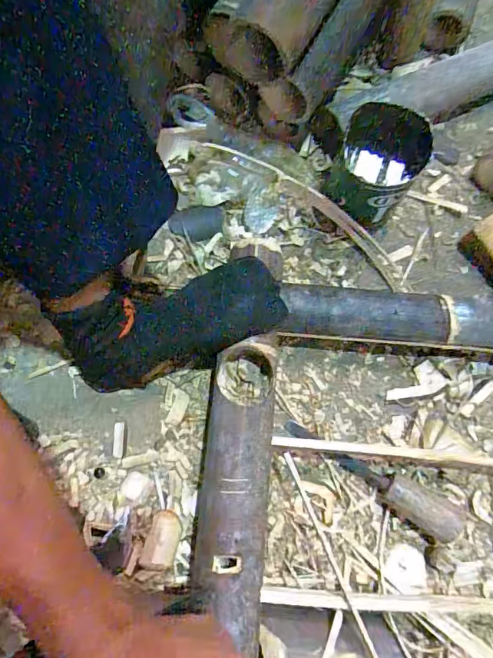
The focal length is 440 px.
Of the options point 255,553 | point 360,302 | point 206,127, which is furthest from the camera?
point 206,127

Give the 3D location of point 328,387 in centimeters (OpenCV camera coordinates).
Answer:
(9.8, 7.1, 53.1)

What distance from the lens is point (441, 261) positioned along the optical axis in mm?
557

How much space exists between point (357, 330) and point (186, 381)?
0.209 metres

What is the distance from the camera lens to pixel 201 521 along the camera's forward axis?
1.380 ft

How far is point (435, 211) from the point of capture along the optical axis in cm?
57.3

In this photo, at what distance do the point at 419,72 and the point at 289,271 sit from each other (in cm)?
28.8

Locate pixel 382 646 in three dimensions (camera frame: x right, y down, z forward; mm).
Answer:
(133, 311, 432)

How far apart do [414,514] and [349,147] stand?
441 mm

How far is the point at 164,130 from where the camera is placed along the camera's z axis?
565mm

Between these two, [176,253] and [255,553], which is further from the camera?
[176,253]

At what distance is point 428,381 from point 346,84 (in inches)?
15.23

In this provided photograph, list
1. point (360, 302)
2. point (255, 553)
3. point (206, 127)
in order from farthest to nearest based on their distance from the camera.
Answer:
point (206, 127)
point (360, 302)
point (255, 553)

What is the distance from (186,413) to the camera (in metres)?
0.529

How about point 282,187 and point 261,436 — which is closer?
point 261,436

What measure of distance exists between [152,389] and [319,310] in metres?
0.219

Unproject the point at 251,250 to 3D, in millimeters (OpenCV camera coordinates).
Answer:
(6, -90, 503)

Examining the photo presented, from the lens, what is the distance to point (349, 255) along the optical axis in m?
0.561

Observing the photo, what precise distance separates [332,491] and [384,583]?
0.103 m

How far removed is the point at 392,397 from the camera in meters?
0.525

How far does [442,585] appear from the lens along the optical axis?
1.588 ft

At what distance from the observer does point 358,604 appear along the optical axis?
1.385ft

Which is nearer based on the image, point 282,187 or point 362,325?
point 362,325
